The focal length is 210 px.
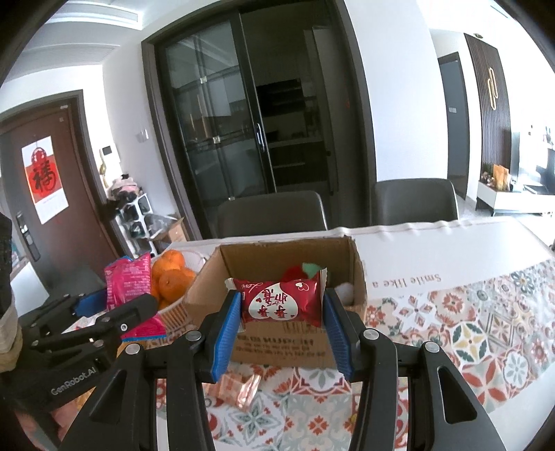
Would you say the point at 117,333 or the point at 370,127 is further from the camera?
the point at 370,127

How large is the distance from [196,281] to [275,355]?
0.515 feet

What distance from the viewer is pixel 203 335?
2.84 inches

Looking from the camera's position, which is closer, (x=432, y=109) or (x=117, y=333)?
(x=117, y=333)

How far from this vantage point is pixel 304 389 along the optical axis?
26.0 cm

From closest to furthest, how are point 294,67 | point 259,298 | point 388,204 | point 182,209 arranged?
point 259,298
point 388,204
point 294,67
point 182,209

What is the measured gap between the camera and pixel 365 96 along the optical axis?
1.032 m

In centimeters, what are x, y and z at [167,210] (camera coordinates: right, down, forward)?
(-99.6, -25.5, 168.3)

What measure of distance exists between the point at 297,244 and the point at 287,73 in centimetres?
154.1

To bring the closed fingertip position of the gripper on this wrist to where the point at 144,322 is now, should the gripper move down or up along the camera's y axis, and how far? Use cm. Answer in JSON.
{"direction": "down", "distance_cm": 2.7}

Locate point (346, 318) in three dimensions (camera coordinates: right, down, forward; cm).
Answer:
(2.7, 3.3, 8.2)

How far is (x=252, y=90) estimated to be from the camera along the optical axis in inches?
47.05

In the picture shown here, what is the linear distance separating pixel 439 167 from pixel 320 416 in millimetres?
1619

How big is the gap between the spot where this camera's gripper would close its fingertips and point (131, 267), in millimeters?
125

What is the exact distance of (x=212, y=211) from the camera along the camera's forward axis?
1.763m

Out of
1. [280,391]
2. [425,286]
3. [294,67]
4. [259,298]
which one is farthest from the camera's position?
[294,67]

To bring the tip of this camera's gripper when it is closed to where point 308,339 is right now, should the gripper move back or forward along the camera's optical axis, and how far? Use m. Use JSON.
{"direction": "forward", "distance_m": 0.109}

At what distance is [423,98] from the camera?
0.938 m

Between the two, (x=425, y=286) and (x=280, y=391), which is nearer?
(x=280, y=391)

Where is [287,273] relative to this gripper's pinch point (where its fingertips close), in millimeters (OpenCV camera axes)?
(10, 22, 233)

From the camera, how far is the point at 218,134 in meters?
1.405

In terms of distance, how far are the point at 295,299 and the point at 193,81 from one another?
1.758 metres

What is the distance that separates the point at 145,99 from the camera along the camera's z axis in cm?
118.3

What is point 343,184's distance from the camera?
1.592 m

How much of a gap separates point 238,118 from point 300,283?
153.0 centimetres

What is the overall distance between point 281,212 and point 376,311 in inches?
16.88

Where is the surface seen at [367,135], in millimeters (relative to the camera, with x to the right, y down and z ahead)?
(550, -659, 1162)
